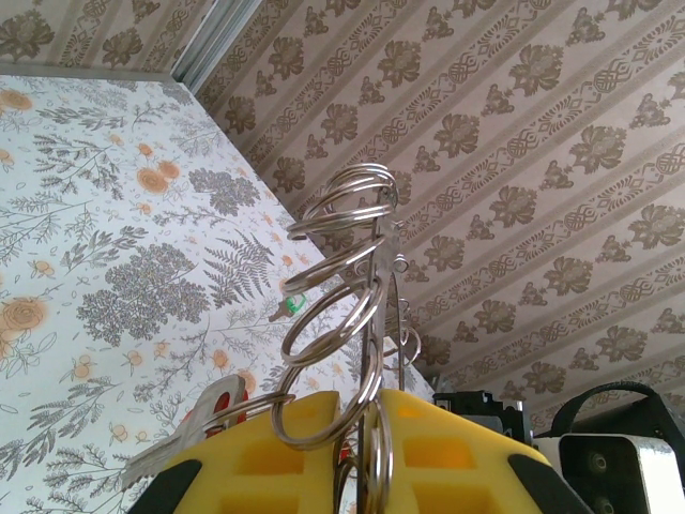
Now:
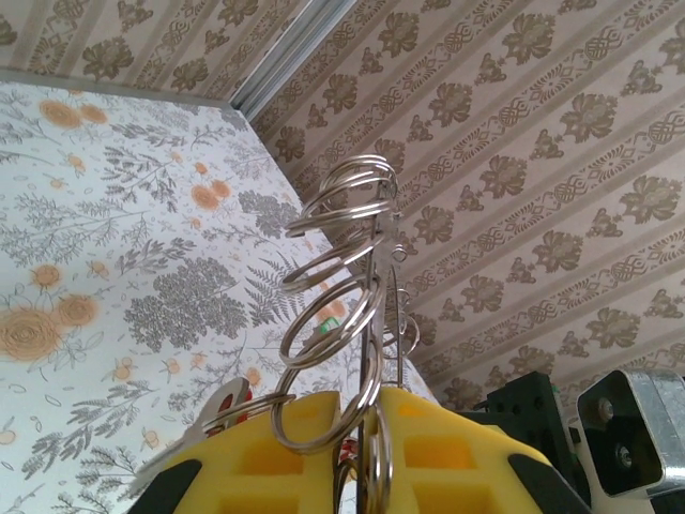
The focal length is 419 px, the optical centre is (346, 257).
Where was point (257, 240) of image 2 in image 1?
[213, 219]
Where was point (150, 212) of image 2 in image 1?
[93, 202]
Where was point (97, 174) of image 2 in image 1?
[29, 166]
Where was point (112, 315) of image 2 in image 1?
[64, 314]
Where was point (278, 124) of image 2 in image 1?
[225, 95]
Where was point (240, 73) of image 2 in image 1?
[178, 41]
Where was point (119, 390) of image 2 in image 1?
[80, 389]
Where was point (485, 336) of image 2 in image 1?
[449, 294]
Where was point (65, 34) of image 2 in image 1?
out of view
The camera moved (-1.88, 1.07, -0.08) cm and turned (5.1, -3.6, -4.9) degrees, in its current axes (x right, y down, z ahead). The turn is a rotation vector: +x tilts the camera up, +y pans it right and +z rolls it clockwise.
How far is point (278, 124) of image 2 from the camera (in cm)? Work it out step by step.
In image 1: (225, 95)
Lens distortion: small
Corrected for the turn = (225, 95) rotated by (-5.1, 3.6, 4.9) degrees = (268, 130)
Shift in x = 268 - 278 = -10 px
Pixels from centre = 268 - 346 = -78 px
Depth = (focal length * move right - pixels from centre * move ahead) / shift = (419 * (-1.88) - (-78) * (-0.08)) / (-10) = (-787.72 - 6.24) / (-10) = -793.96 / (-10) = 79.4 cm
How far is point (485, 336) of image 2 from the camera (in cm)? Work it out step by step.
In image 1: (449, 294)
Lens distortion: small
Corrected for the turn = (449, 294) rotated by (-5.1, 3.6, 4.9) degrees = (474, 343)
Shift in x = 474 - 485 = -11 px
Pixels from centre = 474 - 346 = 128 px
Depth = (focal length * move right - pixels from centre * move ahead) / shift = (419 * (-1.88) - 128 * (-0.08)) / (-11) = (-787.72 - (-10.24)) / (-11) = -777.48 / (-11) = 70.7 cm
